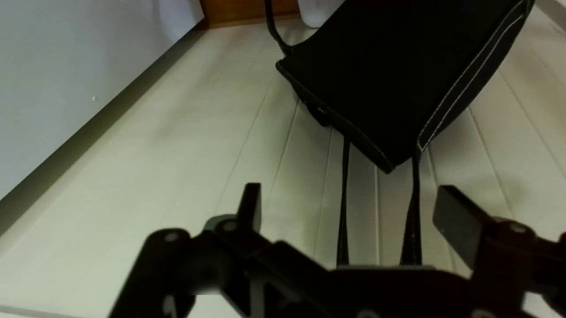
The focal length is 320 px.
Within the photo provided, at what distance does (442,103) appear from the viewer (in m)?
0.39

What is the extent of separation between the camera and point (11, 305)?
46.1 cm

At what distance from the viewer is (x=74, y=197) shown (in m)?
0.62

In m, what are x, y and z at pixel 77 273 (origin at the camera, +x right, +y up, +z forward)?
(-0.308, -0.168, 0.481)

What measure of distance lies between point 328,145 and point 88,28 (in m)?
0.62

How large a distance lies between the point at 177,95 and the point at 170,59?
28.7cm

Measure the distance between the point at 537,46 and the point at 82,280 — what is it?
98.9 cm

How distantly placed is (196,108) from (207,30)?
1.937 feet

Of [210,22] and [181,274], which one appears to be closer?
[181,274]

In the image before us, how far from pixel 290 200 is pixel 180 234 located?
409mm

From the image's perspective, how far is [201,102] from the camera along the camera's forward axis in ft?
2.68

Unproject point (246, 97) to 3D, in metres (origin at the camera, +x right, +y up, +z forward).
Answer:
(-0.095, 0.153, 0.791)

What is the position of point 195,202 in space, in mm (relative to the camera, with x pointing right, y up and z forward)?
(-152, -71, 549)

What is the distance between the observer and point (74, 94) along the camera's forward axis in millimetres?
723

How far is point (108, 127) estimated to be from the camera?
808 millimetres

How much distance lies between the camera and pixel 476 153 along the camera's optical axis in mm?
517

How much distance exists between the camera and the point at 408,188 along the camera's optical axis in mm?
487

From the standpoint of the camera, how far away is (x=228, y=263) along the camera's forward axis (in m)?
0.11

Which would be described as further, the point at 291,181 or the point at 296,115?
the point at 296,115

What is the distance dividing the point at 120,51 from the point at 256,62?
35.8cm

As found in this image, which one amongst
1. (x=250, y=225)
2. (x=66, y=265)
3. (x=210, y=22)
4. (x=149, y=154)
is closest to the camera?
(x=250, y=225)

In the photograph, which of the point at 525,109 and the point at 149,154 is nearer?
the point at 525,109

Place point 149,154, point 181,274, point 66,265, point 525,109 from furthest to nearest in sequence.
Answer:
1. point 149,154
2. point 525,109
3. point 66,265
4. point 181,274
